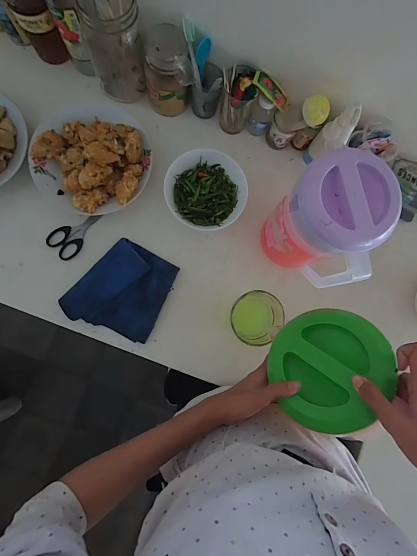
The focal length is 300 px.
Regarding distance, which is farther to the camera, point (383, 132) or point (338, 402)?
point (383, 132)

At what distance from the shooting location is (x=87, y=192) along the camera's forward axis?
19.87 inches

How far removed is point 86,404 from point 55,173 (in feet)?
2.990

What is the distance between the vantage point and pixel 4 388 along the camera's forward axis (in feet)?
3.854

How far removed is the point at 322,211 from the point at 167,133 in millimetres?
370

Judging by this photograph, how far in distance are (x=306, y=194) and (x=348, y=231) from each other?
0.214ft

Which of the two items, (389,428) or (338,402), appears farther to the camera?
(338,402)

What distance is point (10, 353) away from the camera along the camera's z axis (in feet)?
3.975

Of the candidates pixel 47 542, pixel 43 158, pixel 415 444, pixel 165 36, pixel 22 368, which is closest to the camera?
pixel 47 542

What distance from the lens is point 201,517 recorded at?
0.209 m

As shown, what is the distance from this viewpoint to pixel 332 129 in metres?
0.494

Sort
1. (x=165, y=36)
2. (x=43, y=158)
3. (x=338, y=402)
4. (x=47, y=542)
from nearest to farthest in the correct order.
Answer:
(x=47, y=542) → (x=338, y=402) → (x=165, y=36) → (x=43, y=158)

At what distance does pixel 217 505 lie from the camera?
216 mm

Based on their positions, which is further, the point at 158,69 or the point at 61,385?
the point at 61,385

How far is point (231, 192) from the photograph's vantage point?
1.803 feet

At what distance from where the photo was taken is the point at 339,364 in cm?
32.8

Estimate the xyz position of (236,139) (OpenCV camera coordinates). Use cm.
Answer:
(5.5, -27.4, 59.1)

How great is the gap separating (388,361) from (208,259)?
1.090 ft

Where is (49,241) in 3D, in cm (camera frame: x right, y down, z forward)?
(-28.0, -6.4, 52.8)

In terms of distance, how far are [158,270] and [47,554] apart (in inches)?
15.05

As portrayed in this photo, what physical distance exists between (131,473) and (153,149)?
0.492 metres

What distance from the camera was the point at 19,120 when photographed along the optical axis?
0.518 m

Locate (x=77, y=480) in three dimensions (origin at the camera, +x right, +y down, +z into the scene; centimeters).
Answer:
(-13.7, 21.2, 31.4)
